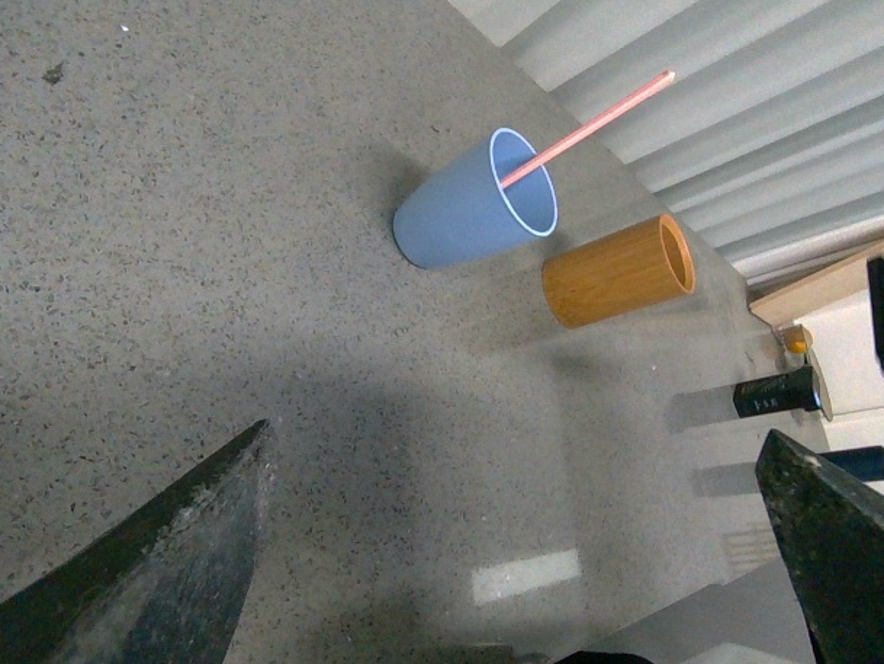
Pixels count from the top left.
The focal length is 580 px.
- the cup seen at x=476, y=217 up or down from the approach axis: Down.
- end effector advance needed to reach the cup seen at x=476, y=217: 28 centimetres.
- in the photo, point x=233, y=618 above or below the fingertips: Below.
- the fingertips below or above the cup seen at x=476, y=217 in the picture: Below.
